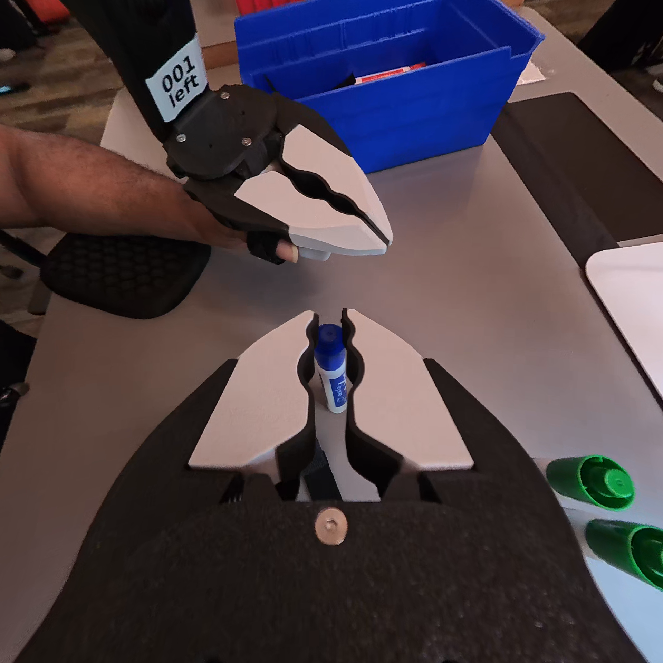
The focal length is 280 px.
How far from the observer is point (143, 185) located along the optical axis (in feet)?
0.862

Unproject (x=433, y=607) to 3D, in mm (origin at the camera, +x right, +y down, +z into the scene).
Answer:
(15, 40, 41)

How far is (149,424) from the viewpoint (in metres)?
0.245

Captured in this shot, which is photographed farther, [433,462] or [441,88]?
[441,88]

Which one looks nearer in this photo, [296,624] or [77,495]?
[296,624]

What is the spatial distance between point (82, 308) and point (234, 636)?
0.378m

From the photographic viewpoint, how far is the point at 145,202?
26.5 cm

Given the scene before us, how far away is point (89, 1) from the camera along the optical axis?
0.110 metres

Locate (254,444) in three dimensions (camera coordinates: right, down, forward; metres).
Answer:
(-0.019, 0.027, 0.068)

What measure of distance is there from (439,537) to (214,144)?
0.687 ft

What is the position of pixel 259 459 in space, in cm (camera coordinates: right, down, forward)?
(-1.7, 3.0, 6.5)

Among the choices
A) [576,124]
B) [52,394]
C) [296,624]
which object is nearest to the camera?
[296,624]

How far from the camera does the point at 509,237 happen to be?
0.294 m

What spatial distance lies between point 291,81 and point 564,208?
39.6 cm

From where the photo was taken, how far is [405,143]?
325 millimetres

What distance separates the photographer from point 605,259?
268mm

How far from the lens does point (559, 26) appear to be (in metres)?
1.868

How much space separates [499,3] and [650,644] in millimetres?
550

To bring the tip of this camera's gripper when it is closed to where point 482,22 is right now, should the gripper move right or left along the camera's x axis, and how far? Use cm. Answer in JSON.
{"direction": "right", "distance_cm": 17.4}

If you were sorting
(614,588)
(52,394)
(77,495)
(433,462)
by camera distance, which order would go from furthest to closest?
(52,394) > (77,495) > (614,588) > (433,462)

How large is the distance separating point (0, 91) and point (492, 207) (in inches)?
149.44

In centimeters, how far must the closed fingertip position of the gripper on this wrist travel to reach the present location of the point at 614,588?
24.9

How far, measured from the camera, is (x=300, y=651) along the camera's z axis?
0.037 m

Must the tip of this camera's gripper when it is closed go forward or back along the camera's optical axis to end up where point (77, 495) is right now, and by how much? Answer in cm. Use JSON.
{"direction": "forward", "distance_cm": 8.2}

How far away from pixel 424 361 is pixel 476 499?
0.045m

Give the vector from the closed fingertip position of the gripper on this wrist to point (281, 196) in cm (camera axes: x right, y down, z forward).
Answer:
(-2.9, -6.9, 1.5)
